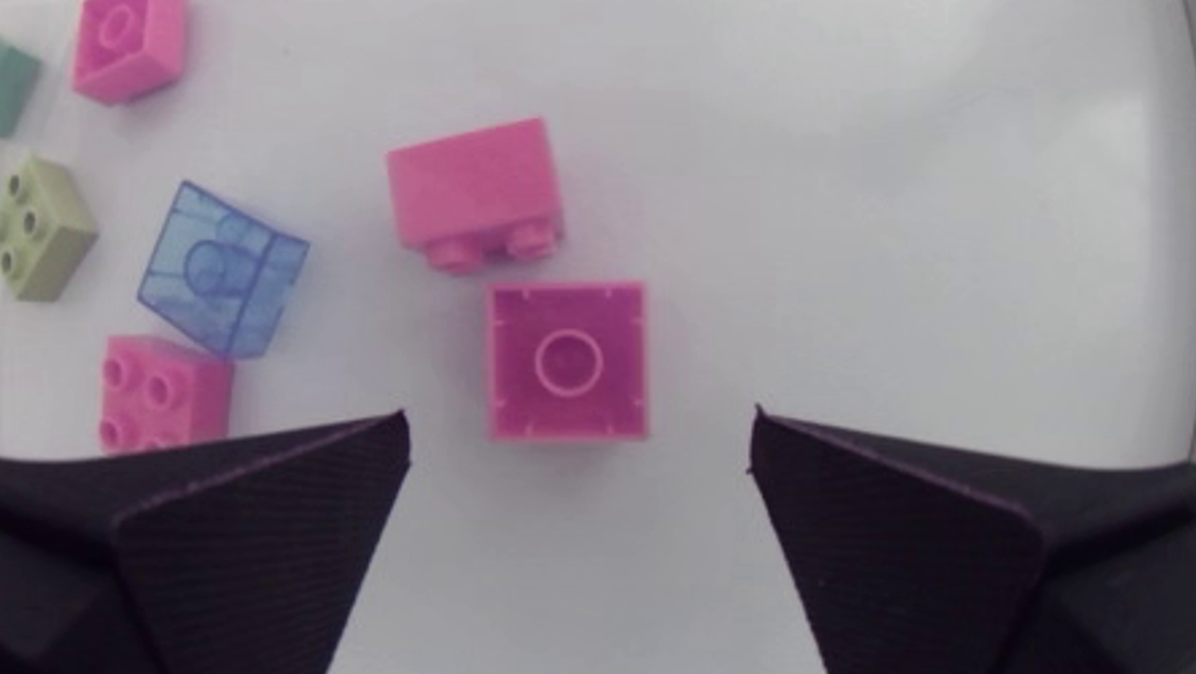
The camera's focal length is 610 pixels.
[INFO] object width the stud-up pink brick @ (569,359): 3.1 centimetres.
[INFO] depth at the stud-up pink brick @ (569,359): 12.2 centimetres.
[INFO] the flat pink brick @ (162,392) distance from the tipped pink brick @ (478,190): 9.4 centimetres.
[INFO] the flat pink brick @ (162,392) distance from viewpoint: 12.1 centimetres.
